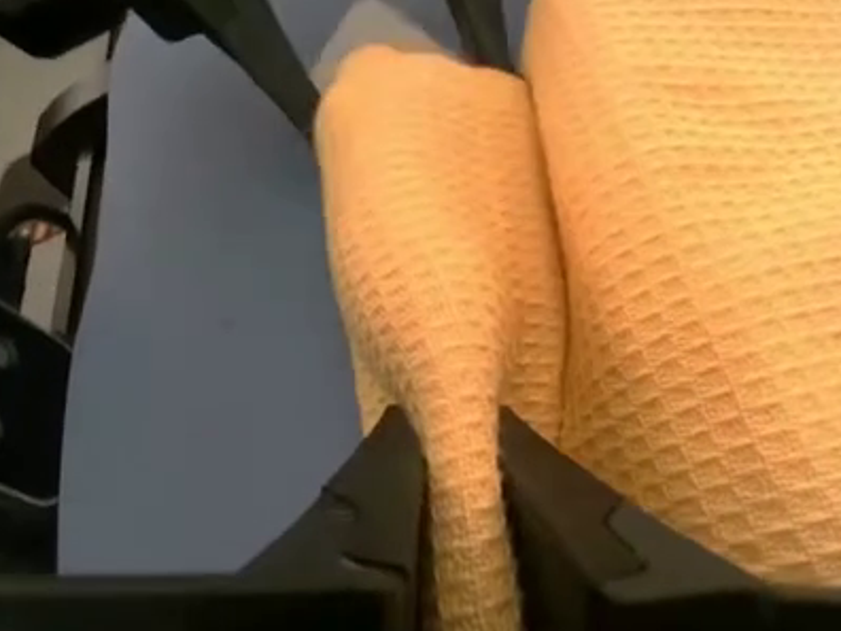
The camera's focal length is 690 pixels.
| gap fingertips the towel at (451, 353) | 0.021 m. |
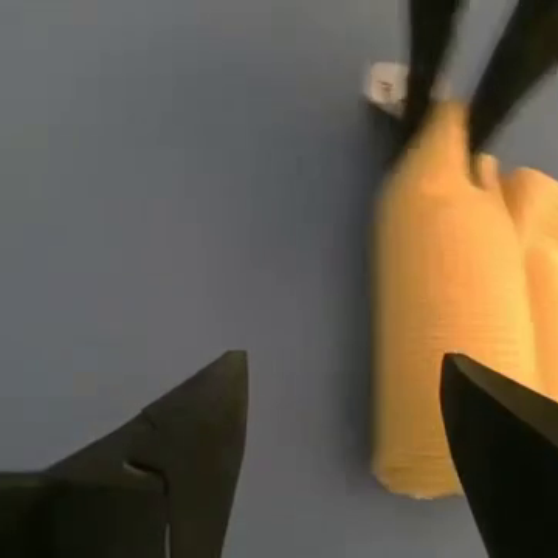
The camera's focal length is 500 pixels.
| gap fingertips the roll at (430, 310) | 0.061 m. |
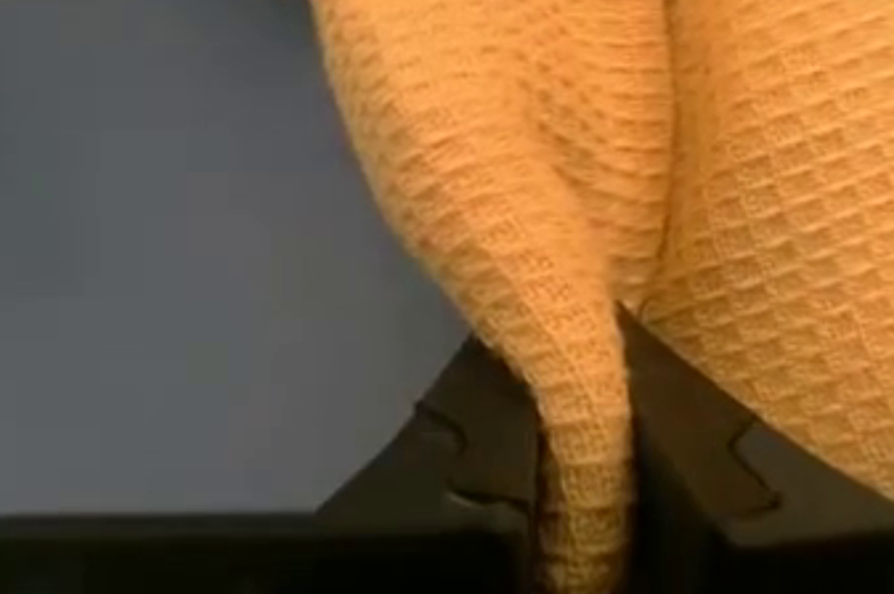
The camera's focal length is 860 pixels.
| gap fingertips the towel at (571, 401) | 0.030 m. |
